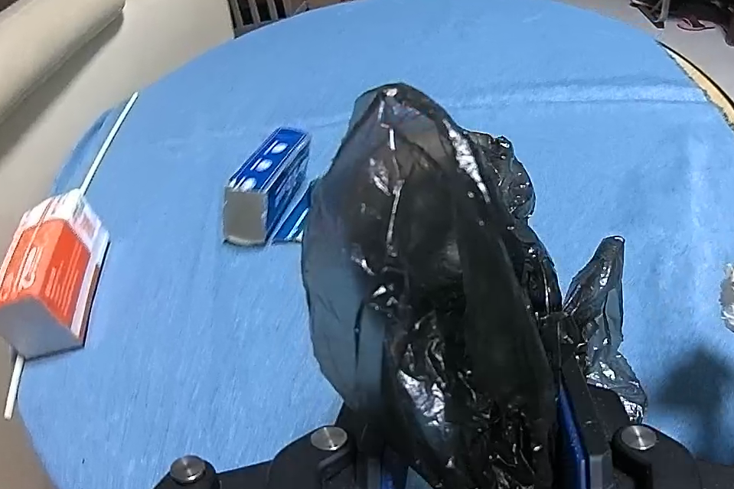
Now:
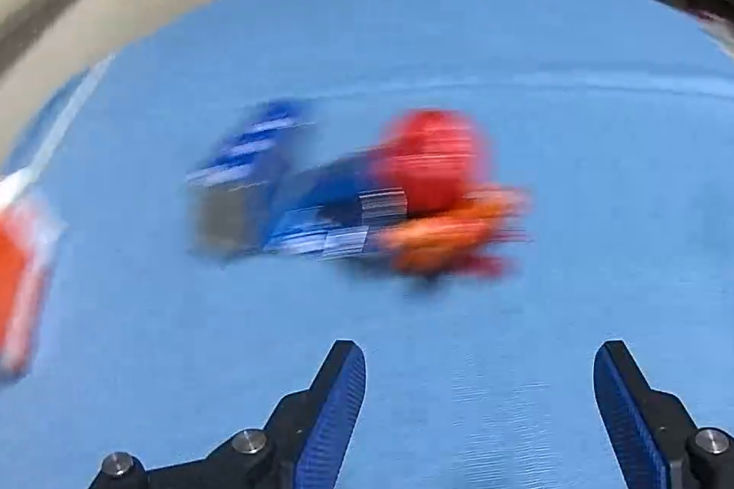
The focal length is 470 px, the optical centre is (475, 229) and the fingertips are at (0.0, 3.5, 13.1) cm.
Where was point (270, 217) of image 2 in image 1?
[290, 216]
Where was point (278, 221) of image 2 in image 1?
[297, 219]
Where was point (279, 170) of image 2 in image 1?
[290, 179]
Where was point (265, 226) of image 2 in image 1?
[285, 223]
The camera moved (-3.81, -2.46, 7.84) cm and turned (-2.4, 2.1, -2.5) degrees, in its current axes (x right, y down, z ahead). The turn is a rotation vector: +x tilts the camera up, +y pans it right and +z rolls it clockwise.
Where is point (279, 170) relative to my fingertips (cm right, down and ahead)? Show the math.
In image 1: (290, 179)
Lens distortion: small
With the camera's turn undone = (290, 179) rotated by (2.4, -2.1, 2.5) degrees = (272, 149)
Parallax in y = 149 - 170 = -21 px
Pixels from centre = 149 - 229 = -80 px
Depth = (focal length * move down - pixels from centre * move ahead) / parallax = (470 * (-2.46) - (-80) * 7.84) / (-21) = (-1156.2 - (-627.2)) / (-21) = -529 / (-21) = 25.2 cm
Right of the camera ~ -11.3 cm
Down from the camera ~ -3.4 cm
Offset = (right, down, depth) - fingertips = (-11.3, -3.4, 25.2) - (0.0, 3.5, 13.1) = (-11.3, -6.9, 12.1) cm
Is that point where the fingertips would close? no
